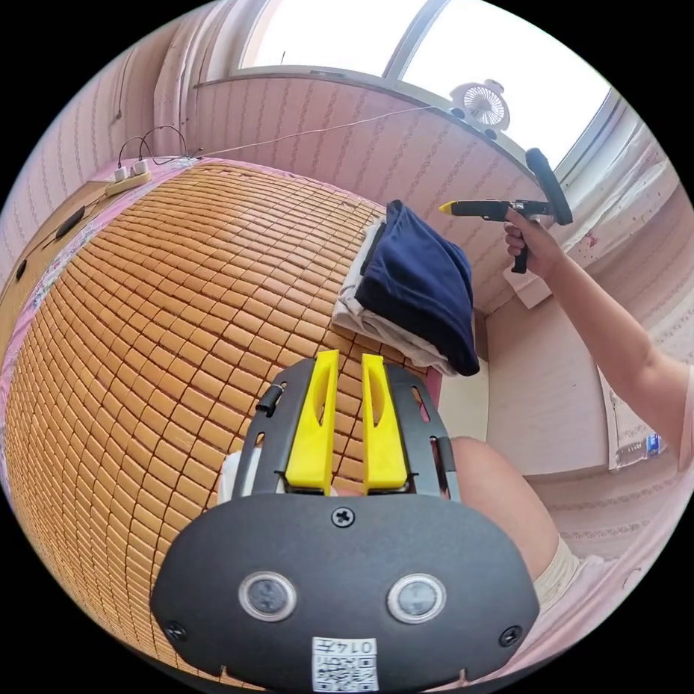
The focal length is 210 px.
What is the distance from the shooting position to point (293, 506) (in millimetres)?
46

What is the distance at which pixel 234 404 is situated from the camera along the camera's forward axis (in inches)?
9.97

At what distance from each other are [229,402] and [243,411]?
2.3 centimetres

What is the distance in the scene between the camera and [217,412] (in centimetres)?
24.1

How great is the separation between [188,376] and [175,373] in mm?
23

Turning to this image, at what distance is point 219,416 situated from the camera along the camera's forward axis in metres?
0.240

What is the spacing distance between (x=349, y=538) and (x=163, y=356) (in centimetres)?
34.8

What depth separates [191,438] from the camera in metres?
0.215

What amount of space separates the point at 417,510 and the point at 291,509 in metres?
0.034

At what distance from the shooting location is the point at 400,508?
45 mm

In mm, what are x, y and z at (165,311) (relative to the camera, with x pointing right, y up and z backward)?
(-309, 63, -277)

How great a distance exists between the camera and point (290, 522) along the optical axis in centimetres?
4.2

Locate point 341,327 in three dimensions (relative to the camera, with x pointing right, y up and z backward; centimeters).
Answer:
(-1.0, 3.2, -34.9)

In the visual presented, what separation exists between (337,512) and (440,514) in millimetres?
28

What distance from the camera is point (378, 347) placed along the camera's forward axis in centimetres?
35.8

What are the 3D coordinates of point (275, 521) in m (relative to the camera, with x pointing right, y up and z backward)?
(-0.019, -0.045, -0.042)

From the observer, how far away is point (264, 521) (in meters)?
0.041
